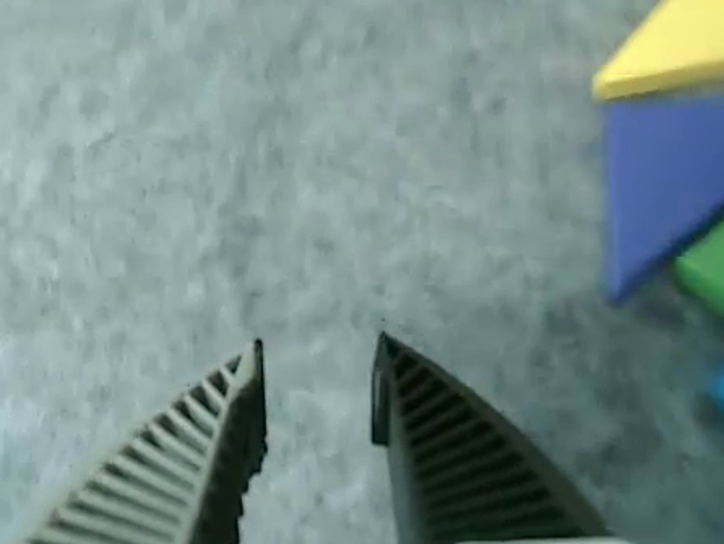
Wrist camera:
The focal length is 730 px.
- Please compute the straight-line distance between the surface at [310, 297] and the surface at [28, 247].
- 87 mm
- How much more distant from the viewpoint is the surface at [28, 247] than the surface at [468, 96]?
- 27 mm
- what depth is the surface at [310, 297] at
- 176 mm
- From where this photo was taken, how far away is the surface at [18, 236]?
- 206 mm
- What is the depth value of the surface at [195, 135]?
- 197 mm
